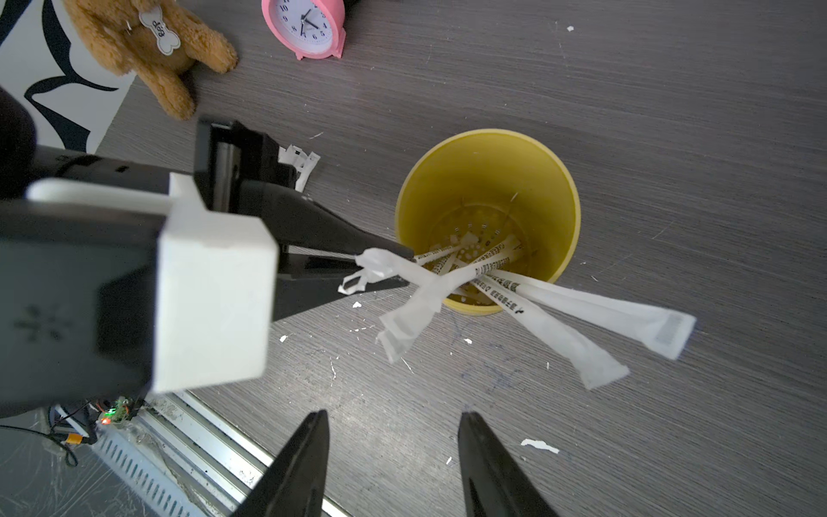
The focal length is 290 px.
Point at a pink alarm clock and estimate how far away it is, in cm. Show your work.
Location: (306, 24)
Edges: (270, 29), (343, 29)
Span in pixels = 343 − 270 = 73 px
Actual span ≈ 10.5 cm
Distance from the camera = focal length × actual span / span in pixels = 290 × 10.5 / 73 = 41.7 cm
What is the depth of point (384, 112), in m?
0.402
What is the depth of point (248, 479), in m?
0.347
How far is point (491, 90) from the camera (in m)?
0.372
